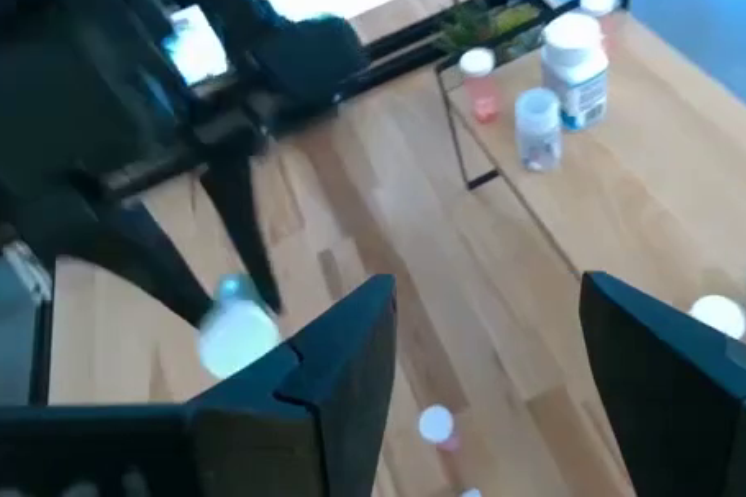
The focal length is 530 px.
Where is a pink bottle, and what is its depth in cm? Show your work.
Pixel: (477, 59)
Opposite edges: (475, 48), (482, 121)
Span in pixels = sqrt((482 - 475)**2 + (121 - 48)**2) = 73 px
Actual span ~ 6.4 cm
Distance from the camera = focal length * actual span / span in pixels = 530 * 6.4 / 73 = 46.5 cm
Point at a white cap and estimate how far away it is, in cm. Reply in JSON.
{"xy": [718, 310], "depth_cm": 27.5}
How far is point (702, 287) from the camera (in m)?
0.348
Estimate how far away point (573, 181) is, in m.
0.415
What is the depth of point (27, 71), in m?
0.157
